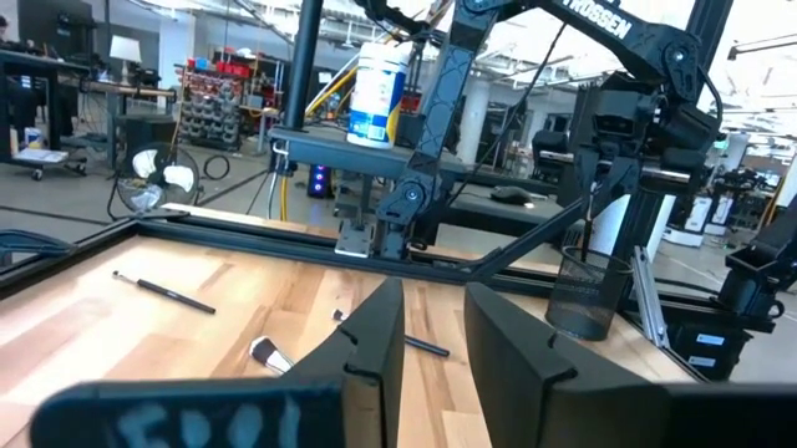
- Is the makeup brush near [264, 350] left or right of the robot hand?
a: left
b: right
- a
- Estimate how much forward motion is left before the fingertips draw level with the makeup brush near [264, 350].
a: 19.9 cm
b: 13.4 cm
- a
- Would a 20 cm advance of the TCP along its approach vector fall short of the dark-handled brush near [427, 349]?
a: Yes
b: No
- a
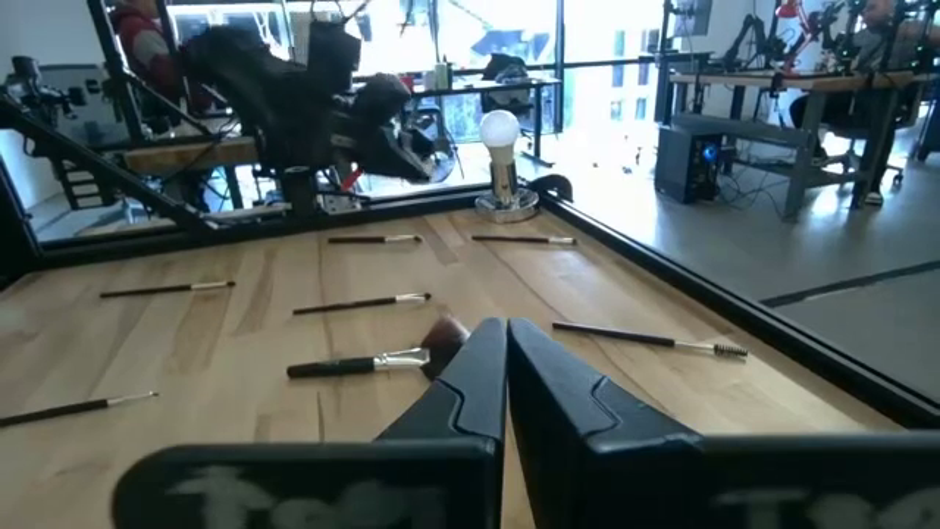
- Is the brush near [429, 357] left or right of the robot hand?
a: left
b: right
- a
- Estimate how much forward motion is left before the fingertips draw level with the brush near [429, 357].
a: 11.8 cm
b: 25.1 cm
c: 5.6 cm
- b
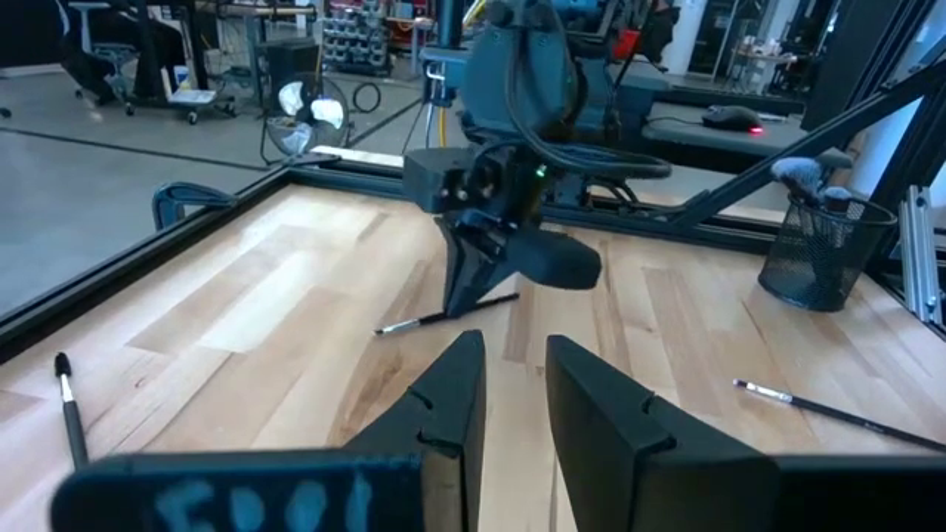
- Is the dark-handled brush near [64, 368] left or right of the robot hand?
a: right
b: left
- b
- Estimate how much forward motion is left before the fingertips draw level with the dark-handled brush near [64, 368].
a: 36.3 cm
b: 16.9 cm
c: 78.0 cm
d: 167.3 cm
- b
